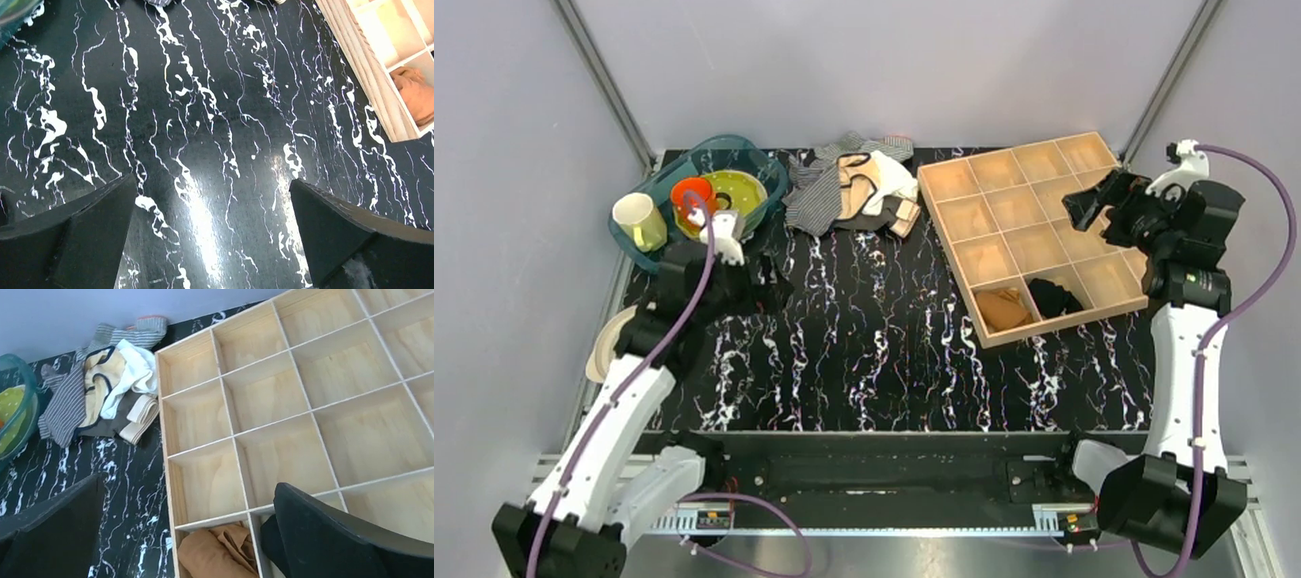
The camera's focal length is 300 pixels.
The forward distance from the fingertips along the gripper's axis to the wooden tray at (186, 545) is 80 mm.
